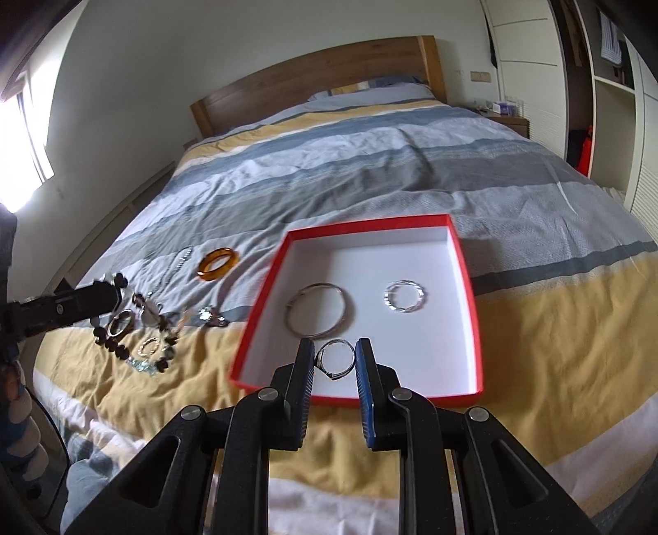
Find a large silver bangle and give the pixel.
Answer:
(318, 315)

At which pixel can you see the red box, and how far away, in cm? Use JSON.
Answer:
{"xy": [429, 336], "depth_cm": 21.8}

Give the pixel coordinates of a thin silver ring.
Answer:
(335, 359)

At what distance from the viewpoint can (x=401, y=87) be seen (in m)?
1.16

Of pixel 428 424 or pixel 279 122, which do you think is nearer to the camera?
pixel 428 424

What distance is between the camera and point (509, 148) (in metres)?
0.44

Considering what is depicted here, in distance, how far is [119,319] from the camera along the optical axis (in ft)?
1.21

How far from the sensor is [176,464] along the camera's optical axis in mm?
43

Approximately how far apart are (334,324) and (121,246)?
948 millimetres

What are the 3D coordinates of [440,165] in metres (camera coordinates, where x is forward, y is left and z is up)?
(0.439, -0.211, 0.229)

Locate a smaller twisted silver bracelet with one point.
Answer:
[405,296]

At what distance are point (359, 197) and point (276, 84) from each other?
163.3 centimetres

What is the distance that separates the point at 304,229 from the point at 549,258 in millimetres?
314

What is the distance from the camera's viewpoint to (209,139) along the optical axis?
4.631 ft

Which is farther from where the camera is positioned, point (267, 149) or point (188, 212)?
point (267, 149)

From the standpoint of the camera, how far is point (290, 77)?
4.356 ft

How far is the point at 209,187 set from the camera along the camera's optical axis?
807 mm

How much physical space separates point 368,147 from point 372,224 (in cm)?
43.4

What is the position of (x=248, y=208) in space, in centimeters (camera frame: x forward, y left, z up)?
(52.8, 19.5, 16.2)

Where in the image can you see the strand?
[135,329]

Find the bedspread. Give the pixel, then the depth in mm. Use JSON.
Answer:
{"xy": [411, 173], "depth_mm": 423}

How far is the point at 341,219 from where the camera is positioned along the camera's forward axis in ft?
1.22

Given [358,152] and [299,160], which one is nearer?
[358,152]
